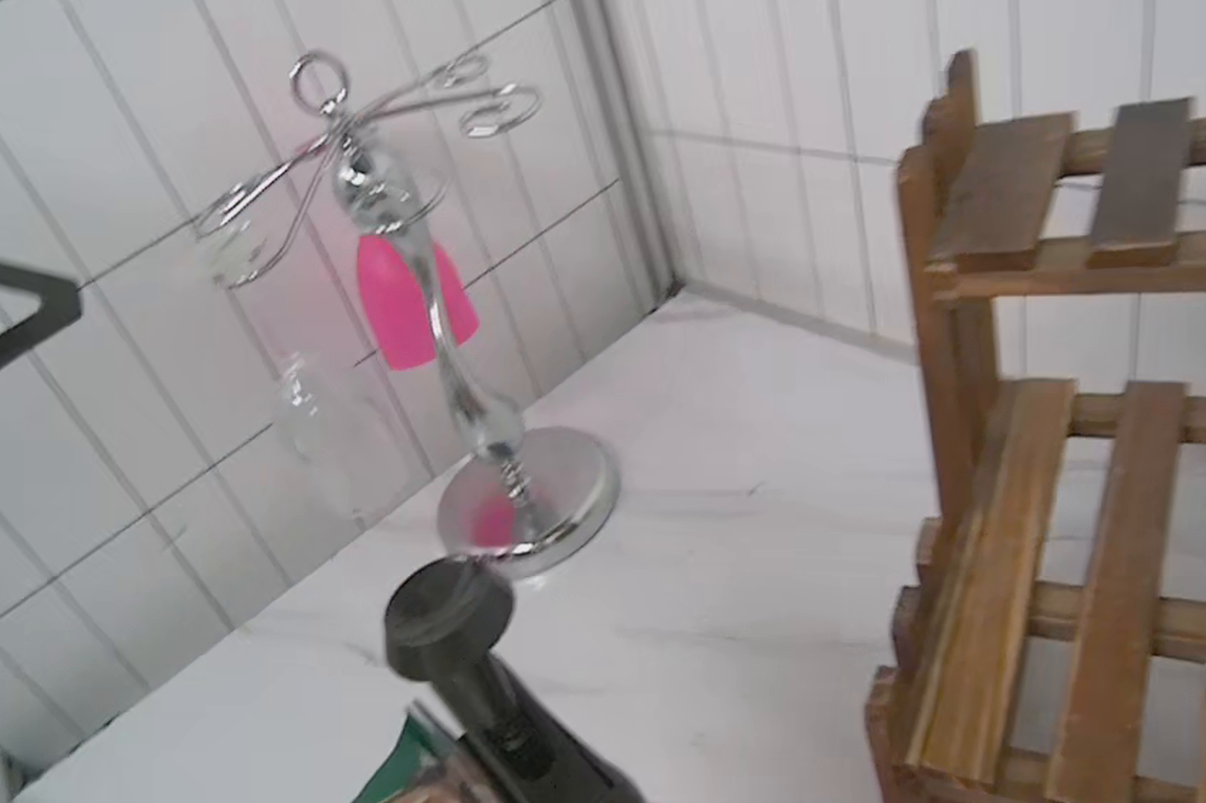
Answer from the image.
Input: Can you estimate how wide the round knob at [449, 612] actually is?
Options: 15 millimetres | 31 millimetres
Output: 31 millimetres
